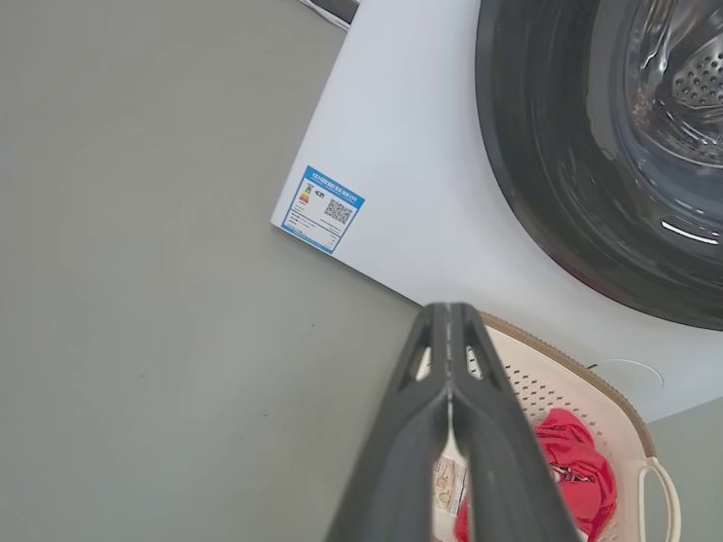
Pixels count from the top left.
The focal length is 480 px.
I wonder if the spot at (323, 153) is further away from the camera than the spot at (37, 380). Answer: Yes.
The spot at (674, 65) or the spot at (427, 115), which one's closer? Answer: The spot at (674, 65), I think.
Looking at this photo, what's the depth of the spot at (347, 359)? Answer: Estimated at 61.2 centimeters.
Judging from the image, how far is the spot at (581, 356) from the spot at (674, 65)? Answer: Straight line: 40.1 centimeters.
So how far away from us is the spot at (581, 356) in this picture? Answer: Estimated at 63.2 centimeters.
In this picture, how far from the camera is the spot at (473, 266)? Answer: Its depth is about 59.1 centimeters.
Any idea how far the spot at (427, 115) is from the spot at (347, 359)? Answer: About 30.9 centimeters.
